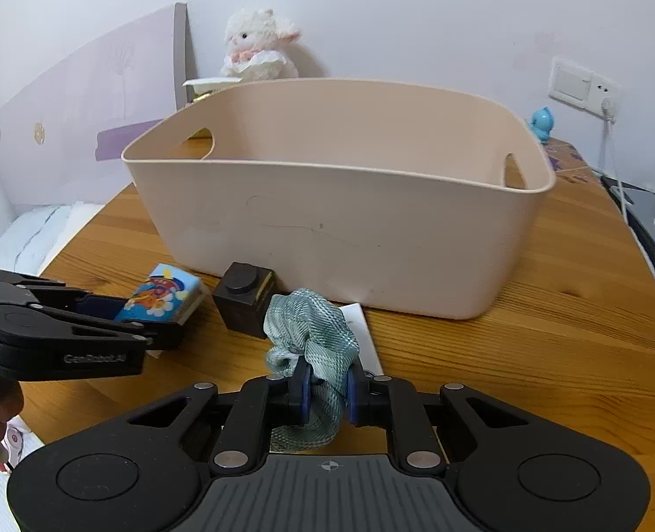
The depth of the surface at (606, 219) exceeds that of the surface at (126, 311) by 0.125 m.
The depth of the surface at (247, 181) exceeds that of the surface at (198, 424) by 0.094 m.
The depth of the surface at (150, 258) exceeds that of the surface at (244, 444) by 0.231 m.
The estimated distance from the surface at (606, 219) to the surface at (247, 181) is 0.447 m.
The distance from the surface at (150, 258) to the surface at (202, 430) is 0.268 m.
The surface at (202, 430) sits 0.071 m from the camera.
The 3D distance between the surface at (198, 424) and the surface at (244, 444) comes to 0.017 m.
